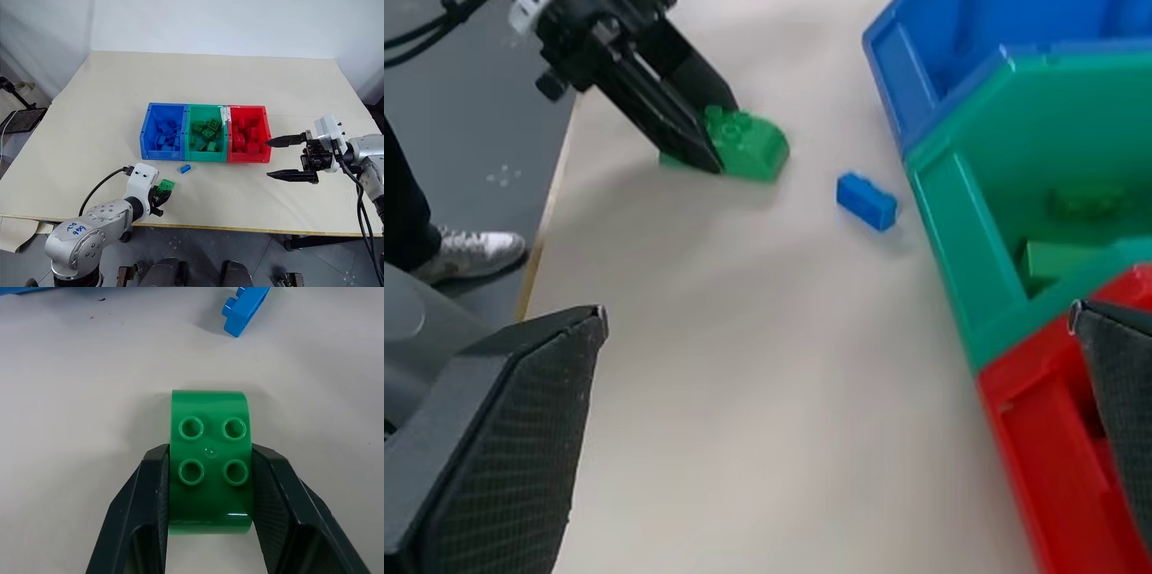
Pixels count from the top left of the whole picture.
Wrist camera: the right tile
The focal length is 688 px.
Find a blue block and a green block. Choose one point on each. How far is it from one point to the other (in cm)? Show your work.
Blue block: at (866, 199), depth ≈ 31.8 cm
Green block: at (733, 143), depth ≈ 34.4 cm
Gap across the image ≈ 7.1 cm
Depth gap = 34.4 − 31.8 = 2.6 cm
Straight-line distance = √(gap across the image² + depth gap²) = √(7.1² + 2.6²) = 7.6 cm
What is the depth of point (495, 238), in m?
1.244
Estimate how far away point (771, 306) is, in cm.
29.2
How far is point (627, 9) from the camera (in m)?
0.309
